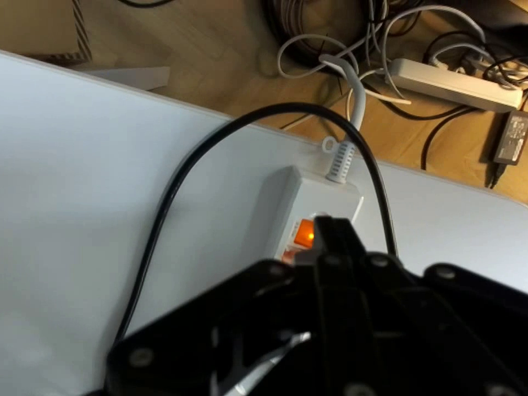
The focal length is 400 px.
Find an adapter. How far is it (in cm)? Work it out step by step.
Position in the image: (515, 137)
Opposite edges: (502, 166), (523, 111)
Apparent span = √((523 − 502)² + (166 − 111)²) = 59 px
Actual span ≈ 14.4 cm
Distance = focal length × actual span / apparent span = 400 × 14.4 / 59 = 97.6 cm
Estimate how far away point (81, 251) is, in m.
0.332
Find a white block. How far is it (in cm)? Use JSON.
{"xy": [454, 85], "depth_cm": 94.2}
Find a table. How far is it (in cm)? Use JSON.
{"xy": [17, 165], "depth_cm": 30.9}
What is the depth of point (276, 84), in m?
1.013
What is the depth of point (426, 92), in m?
0.989
